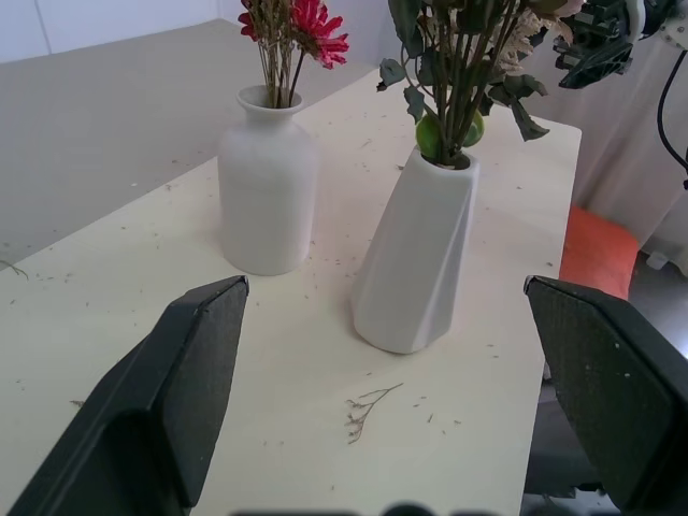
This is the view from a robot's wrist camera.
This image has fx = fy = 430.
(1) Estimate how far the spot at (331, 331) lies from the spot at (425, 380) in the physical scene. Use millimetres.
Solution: About 76 mm.
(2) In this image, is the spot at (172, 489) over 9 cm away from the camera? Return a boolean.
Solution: False
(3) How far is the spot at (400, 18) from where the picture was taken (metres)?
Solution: About 0.202 m.
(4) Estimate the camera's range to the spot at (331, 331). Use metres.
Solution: About 0.319 m.
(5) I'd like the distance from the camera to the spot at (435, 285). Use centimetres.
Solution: About 27.4 cm.
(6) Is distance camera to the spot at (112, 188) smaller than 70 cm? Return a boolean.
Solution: True
